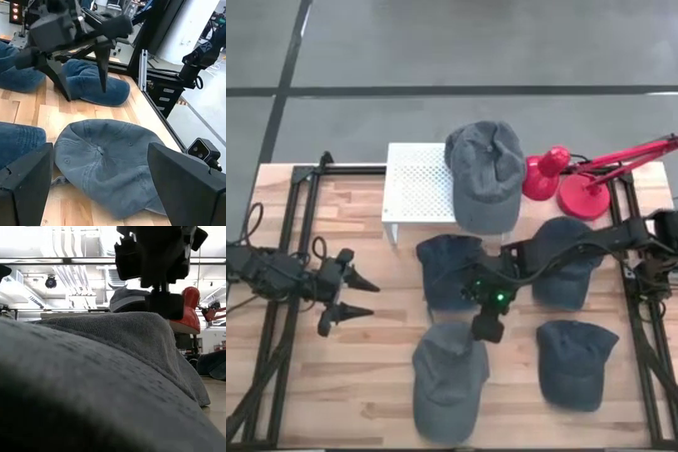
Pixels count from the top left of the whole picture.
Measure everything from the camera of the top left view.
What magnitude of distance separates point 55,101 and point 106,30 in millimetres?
255

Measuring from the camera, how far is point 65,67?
60.3cm

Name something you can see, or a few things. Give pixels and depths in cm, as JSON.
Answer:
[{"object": "light gray hat", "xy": [112, 164], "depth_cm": 35.3}]

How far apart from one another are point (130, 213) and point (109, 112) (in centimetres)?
27.9

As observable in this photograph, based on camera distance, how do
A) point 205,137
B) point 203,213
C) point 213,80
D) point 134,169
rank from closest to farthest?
point 203,213, point 134,169, point 205,137, point 213,80

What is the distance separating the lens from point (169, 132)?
1.749ft

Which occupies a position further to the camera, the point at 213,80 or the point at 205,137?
the point at 213,80

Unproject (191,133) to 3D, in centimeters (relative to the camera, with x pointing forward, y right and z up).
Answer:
(260.6, 93.1, -24.6)

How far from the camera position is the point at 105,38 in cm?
29.1

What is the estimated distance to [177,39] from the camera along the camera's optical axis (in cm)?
504.8

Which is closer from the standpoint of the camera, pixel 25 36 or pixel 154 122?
pixel 154 122

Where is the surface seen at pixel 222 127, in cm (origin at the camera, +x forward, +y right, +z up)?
(300.7, 147.2, -20.2)

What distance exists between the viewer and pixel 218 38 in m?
0.76

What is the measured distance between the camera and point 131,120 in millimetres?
524

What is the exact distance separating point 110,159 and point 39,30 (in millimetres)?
237

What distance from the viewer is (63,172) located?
0.29m

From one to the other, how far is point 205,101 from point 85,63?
340.0cm

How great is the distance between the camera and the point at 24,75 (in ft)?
1.53
